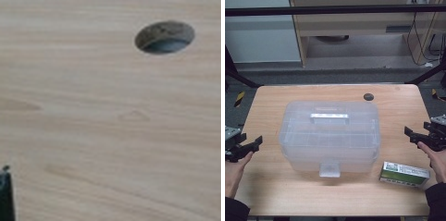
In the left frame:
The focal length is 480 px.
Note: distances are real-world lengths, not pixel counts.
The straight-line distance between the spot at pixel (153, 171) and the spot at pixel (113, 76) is 11 cm.
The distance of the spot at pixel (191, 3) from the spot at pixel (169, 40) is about 5 cm.
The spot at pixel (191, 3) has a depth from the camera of 44 cm.
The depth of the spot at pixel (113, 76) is 38 cm.
